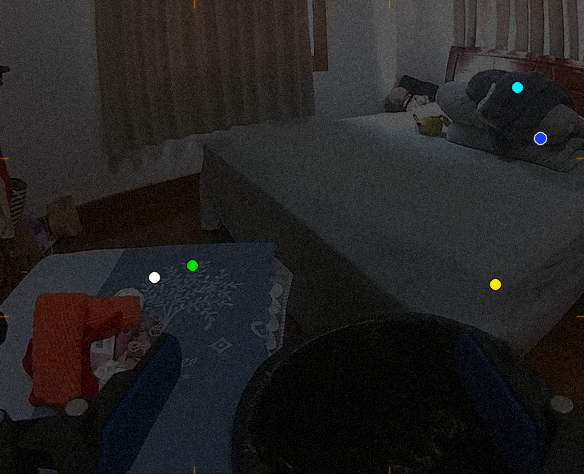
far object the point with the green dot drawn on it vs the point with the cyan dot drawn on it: The point with the cyan dot drawn on it.
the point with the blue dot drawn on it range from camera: 110.6 centimetres.
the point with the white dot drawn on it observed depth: 58.6 centimetres.
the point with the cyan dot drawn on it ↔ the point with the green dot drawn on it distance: 137.3 centimetres.
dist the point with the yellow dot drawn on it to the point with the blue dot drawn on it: 99.4 centimetres.
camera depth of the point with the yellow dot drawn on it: 55.2 centimetres.
